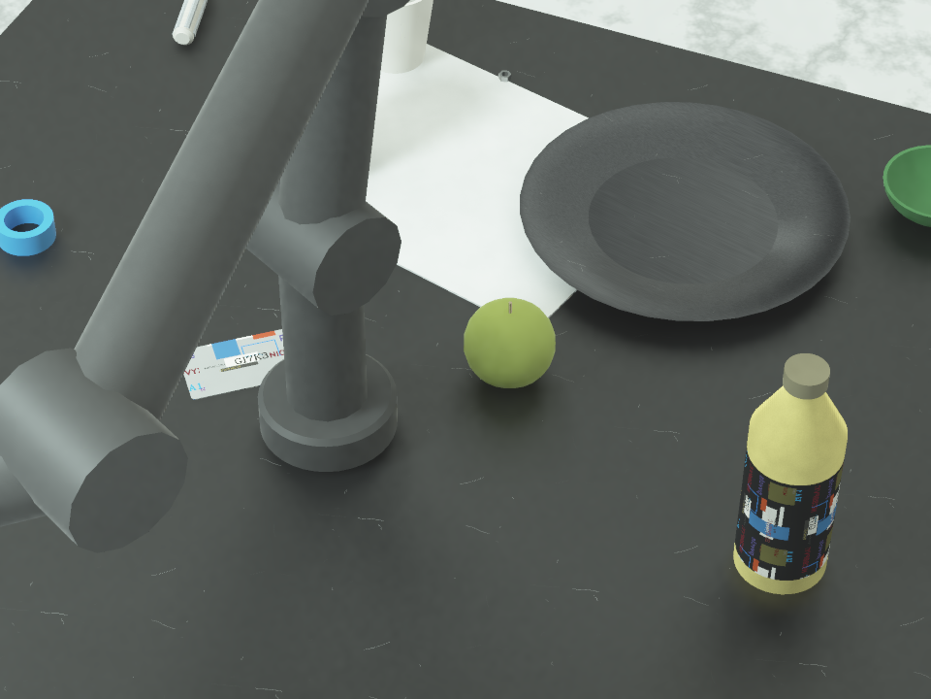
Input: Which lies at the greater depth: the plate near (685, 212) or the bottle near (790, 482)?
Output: plate
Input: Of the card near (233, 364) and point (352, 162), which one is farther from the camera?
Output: card near (233, 364)
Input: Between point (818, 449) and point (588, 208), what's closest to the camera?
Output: point (818, 449)
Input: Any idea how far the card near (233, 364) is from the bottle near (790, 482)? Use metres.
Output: 0.5
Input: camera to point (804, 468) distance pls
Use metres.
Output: 1.6
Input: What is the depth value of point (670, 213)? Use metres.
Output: 2.0
